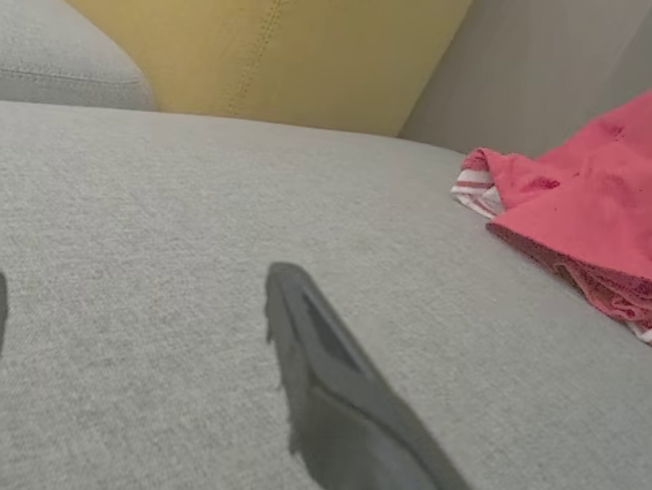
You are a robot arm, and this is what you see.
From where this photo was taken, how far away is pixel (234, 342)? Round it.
0.20 m
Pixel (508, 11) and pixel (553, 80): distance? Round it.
0.09 m
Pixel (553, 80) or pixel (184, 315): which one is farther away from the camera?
pixel (553, 80)
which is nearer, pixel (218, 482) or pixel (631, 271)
pixel (218, 482)
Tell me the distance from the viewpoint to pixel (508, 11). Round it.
0.79 m
